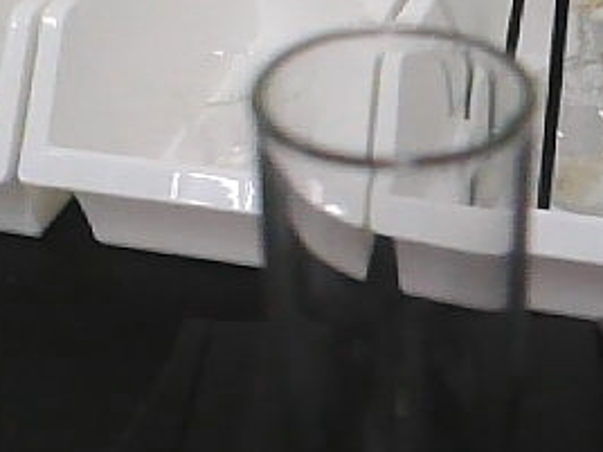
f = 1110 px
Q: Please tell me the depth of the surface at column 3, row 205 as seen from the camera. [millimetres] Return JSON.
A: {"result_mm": 545}
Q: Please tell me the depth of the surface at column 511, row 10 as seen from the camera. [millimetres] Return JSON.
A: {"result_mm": 525}
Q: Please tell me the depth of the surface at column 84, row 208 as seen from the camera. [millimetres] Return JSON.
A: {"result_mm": 531}
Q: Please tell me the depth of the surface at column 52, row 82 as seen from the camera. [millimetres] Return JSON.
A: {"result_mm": 498}
